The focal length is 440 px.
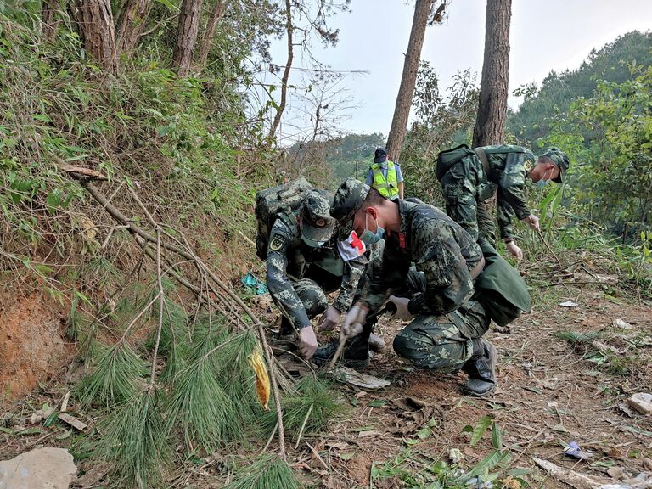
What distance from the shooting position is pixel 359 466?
184 cm

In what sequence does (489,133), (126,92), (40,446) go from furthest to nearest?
(489,133) > (126,92) > (40,446)

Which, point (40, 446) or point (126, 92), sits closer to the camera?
point (40, 446)

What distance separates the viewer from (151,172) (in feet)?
11.1

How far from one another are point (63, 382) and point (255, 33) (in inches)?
241

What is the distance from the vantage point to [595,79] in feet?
25.7

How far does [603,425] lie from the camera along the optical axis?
7.36 ft

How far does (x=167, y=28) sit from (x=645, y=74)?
23.0 ft

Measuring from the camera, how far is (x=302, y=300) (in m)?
3.11

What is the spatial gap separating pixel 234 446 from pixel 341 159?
9004 millimetres

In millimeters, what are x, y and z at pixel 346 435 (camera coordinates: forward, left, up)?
(2068, -99, -908)

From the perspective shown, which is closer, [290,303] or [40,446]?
[40,446]

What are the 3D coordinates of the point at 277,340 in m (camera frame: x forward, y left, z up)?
(3.14, 0.35, -0.69)

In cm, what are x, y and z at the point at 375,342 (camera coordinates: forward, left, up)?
(304, -35, -68)

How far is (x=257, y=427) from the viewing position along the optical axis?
2.01 meters

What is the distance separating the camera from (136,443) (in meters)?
1.58

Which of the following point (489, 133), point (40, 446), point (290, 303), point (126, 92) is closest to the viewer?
point (40, 446)

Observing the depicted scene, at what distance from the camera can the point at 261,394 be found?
168 cm

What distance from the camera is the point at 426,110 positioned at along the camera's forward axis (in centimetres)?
971

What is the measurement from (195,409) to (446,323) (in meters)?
1.40

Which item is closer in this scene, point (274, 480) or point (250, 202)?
point (274, 480)

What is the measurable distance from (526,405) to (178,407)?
1.89 m

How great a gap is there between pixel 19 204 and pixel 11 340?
72cm
